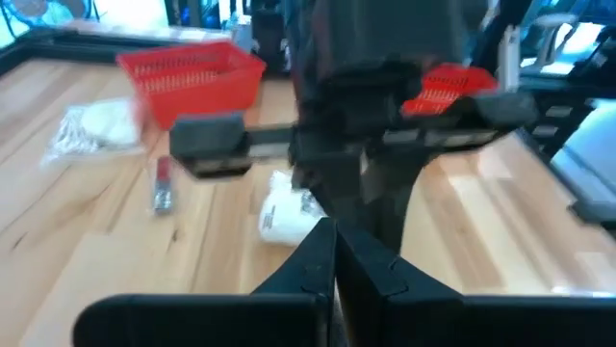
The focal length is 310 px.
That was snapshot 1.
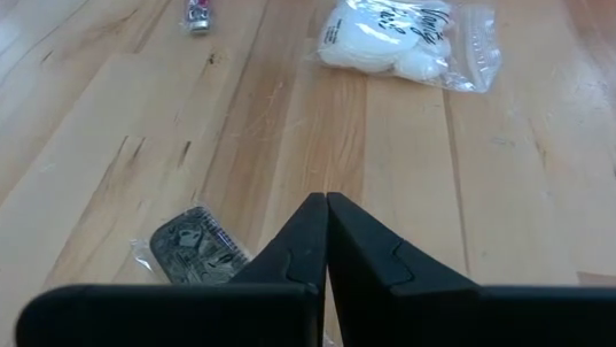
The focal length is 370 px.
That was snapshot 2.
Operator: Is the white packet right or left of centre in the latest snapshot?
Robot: right
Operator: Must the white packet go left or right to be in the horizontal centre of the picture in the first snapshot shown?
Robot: right
